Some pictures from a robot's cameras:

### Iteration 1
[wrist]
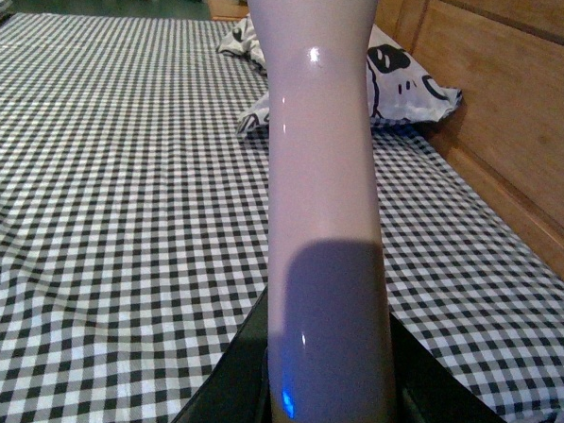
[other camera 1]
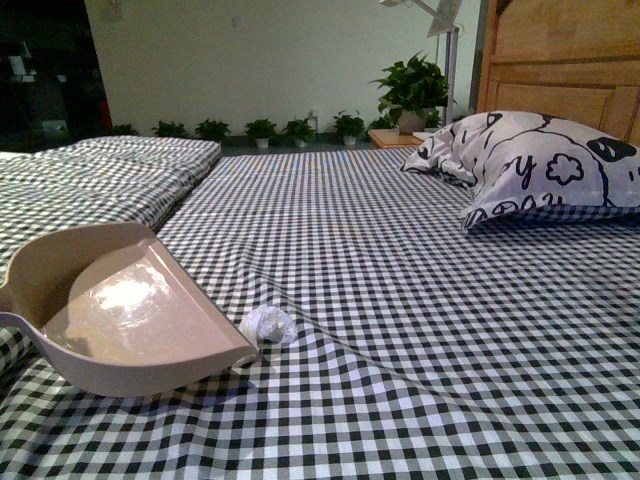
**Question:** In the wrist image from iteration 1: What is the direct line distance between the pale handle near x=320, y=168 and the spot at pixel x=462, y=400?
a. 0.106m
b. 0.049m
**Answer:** b. 0.049m

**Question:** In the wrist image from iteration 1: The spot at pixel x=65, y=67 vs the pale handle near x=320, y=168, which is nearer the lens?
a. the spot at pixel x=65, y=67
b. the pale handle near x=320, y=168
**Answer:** b. the pale handle near x=320, y=168


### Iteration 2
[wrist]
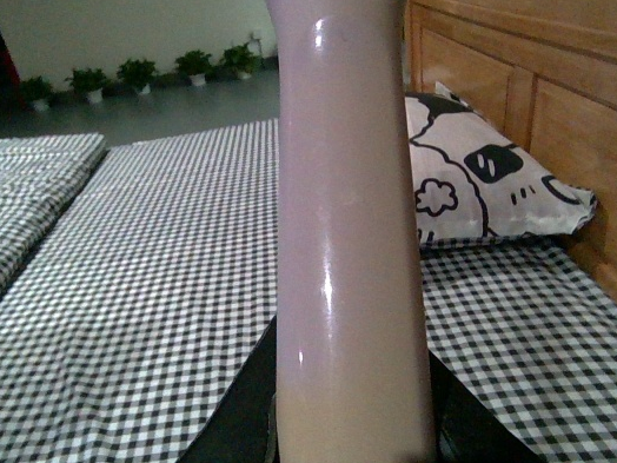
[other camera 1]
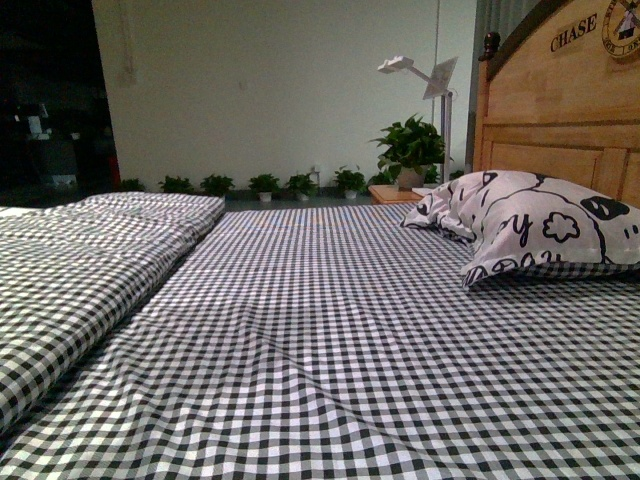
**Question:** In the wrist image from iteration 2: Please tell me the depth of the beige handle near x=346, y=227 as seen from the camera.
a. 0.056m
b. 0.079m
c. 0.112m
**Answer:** b. 0.079m

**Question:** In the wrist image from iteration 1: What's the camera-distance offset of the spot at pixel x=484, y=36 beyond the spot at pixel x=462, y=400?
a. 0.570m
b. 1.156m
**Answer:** a. 0.570m

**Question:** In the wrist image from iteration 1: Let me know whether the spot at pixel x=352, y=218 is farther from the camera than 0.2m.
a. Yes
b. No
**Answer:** b. No

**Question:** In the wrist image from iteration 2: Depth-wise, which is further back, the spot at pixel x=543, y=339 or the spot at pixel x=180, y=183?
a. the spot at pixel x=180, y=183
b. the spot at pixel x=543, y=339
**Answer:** a. the spot at pixel x=180, y=183

